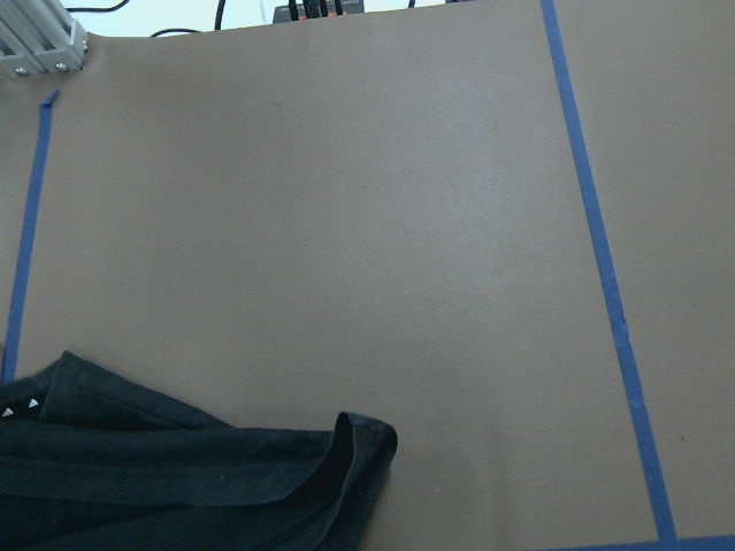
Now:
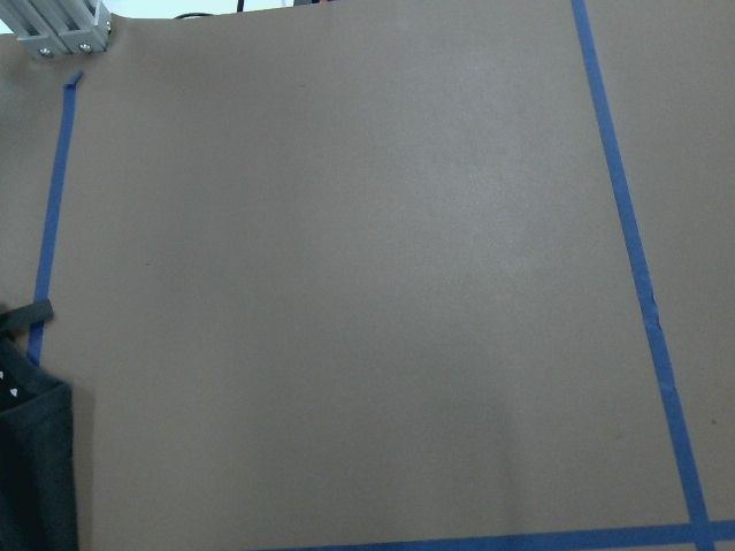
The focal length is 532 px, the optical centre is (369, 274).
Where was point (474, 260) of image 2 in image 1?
[447, 278]
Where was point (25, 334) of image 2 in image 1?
[0, 355]
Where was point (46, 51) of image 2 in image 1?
[22, 70]
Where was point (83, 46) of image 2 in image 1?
[59, 65]
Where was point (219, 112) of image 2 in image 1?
[195, 130]
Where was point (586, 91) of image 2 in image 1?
[558, 109]
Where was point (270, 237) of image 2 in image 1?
[246, 256]
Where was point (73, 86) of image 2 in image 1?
[49, 105]
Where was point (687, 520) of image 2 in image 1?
[655, 538]
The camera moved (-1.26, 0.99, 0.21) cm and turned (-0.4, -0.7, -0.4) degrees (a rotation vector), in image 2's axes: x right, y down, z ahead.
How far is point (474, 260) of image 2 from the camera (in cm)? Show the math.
Match in image 1: (447, 278)
Lens distortion: small
Without the rotation = (447, 278) rotated by (0.4, 0.7, 0.4) degrees = (454, 275)
Shift in x = 454 - 474 = -20 px
Pixels from centre = 454 - 369 = 85 px
Depth = (focal length * move right - pixels from centre * move ahead) / shift = (532 * (-1.26) - 85 * 0.21) / (-20) = (-670.32 - 17.85) / (-20) = -688.17 / (-20) = 34.4 cm
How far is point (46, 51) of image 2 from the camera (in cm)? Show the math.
Match in image 1: (22, 70)
Lens distortion: small
Without the rotation = (22, 70) rotated by (0.4, 0.7, 0.4) degrees = (32, 65)
Shift in x = 32 - 46 = -14 px
Pixels from centre = 32 - 369 = -337 px
Depth = (focal length * move right - pixels from centre * move ahead) / shift = (532 * (-1.26) - (-337) * 0.21) / (-14) = (-670.32 - (-70.77)) / (-14) = -599.55 / (-14) = 42.8 cm
